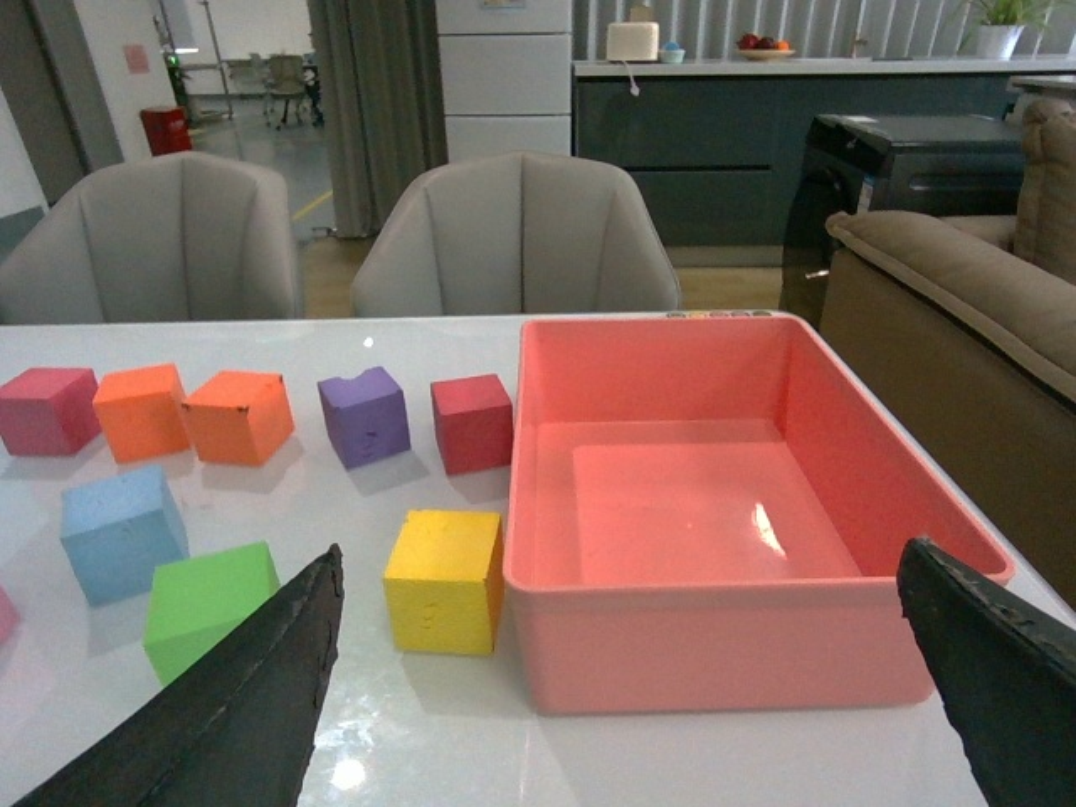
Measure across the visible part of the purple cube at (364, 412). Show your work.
True span ≈ 7.4 cm
Edges: (356, 377), (377, 460)
Span in the image = √((377 - 356)² + (460 - 377)²) = 86 px
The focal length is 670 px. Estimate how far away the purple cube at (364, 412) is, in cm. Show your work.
Depth = focal length · true span / span in the image = 670 · 7.4 / 86 = 57.7 cm
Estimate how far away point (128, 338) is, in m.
0.834
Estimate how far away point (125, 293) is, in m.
1.067
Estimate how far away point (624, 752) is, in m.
0.352
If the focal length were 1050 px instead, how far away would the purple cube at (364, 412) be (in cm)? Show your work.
Depth = focal length · true span / span in the image = 1050 · 7.4 / 86 = 90.3 cm
